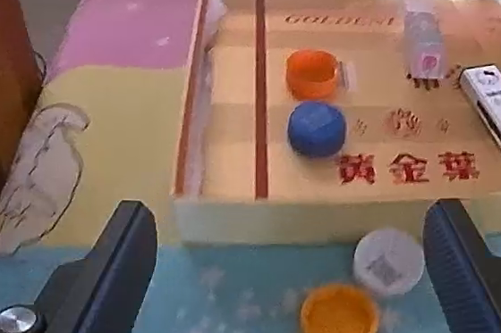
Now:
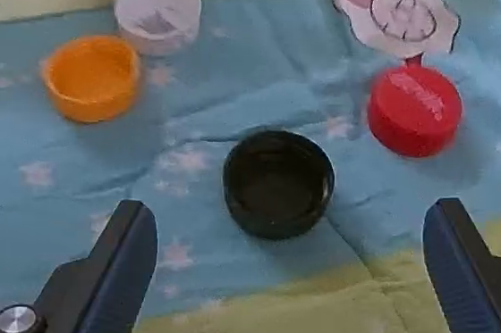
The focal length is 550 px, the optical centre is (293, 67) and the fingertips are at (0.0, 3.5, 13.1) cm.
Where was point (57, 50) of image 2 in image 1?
[309, 295]
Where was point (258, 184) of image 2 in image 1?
out of view
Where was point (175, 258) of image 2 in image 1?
out of view
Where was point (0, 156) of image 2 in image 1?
out of view
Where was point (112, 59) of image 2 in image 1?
[356, 307]
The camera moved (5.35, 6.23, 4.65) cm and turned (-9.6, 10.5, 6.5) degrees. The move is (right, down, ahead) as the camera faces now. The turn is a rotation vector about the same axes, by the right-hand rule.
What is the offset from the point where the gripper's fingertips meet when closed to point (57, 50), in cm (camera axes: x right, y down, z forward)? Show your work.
In image 1: (309, 295)
Lens distortion: too large to triangulate
Depth ≈ 16.9 cm
Right of the camera ≈ -7.8 cm
Down from the camera ≈ -0.6 cm
From the fingertips = (right, down, depth) - fingertips = (-7.8, -0.6, 16.9) - (0.0, 3.5, 13.1) = (-7.8, -4.1, 3.8) cm
Between the fingers? no
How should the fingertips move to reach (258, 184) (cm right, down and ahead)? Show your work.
In image 1: out of view, so can't triangulate
Depth ≈ 15.0 cm
Right of the camera = (x - centre x) × depth / focal length = (258 - 293) × 15.0 / 550 = -1.0 cm
Down from the camera = (y - centre y) × depth / focal length = (184 - 67) × 15.0 / 550 = 3.2 cm
From the fingertips = (right, down, depth) - fingertips = (-1.0, 3.2, 15.0) - (0.0, 3.5, 13.1) = (-1.0, -0.3, 1.9) cm
Between the fingers? no
